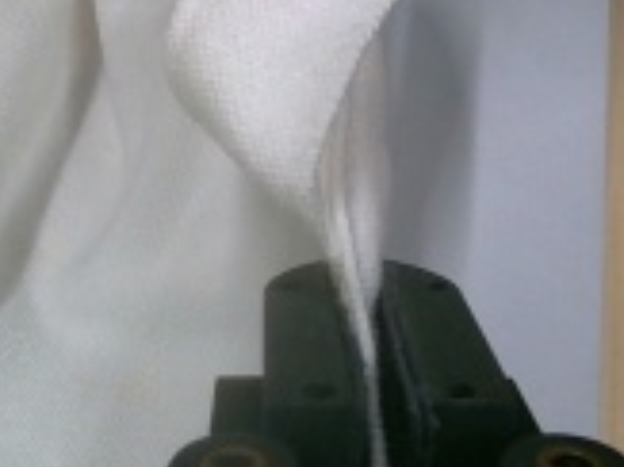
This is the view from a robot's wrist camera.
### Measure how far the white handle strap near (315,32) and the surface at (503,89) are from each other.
Around 0.090 m

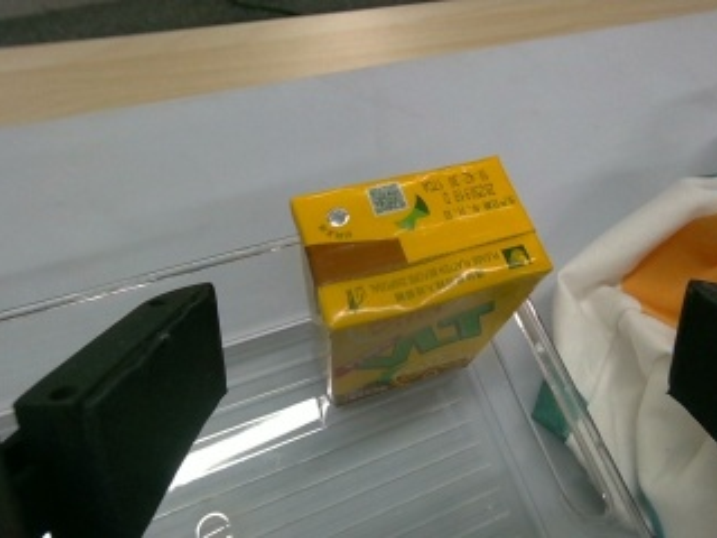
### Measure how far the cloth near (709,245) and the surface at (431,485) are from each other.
Around 0.181 m

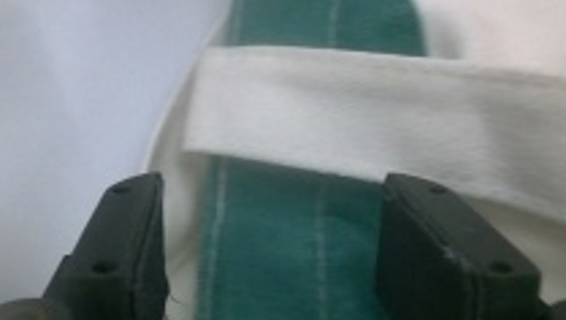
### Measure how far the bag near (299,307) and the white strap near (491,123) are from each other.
Around 0.040 m

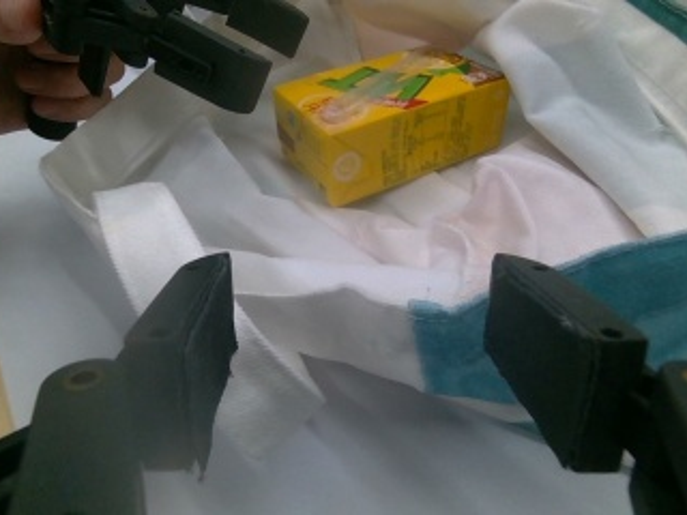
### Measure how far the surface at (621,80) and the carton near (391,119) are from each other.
Around 0.098 m

